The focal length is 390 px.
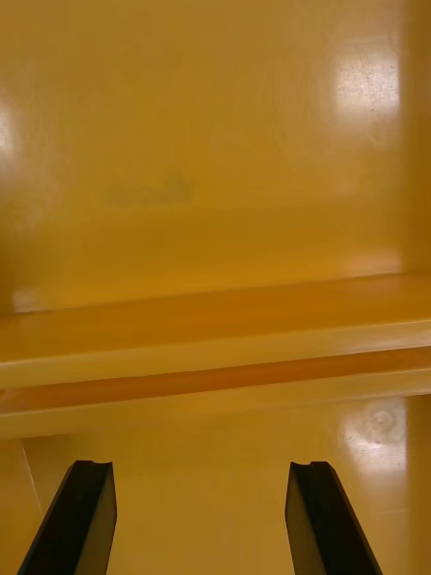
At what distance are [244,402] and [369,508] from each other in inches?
6.96

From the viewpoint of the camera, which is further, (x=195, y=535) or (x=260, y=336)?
(x=195, y=535)

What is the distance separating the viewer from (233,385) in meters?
0.198

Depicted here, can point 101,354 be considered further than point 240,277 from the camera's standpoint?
No

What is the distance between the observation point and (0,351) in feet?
0.643

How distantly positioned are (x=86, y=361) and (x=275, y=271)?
124 mm

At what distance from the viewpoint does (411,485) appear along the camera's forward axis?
29.2 cm

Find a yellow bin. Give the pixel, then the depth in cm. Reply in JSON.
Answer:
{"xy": [213, 166], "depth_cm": 22.5}

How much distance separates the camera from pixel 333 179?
0.230 m

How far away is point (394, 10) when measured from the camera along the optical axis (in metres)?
0.208

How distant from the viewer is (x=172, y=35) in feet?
0.675

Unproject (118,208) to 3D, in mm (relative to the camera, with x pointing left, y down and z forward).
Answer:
(58, -47, 229)

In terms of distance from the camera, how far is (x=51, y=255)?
0.236m

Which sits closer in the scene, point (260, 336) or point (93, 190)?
point (260, 336)

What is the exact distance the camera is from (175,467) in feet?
0.914

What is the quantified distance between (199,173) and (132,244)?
5.8cm

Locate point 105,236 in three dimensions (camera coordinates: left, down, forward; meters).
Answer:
(0.067, -0.031, 0.234)

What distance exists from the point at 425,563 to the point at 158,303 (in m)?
0.299
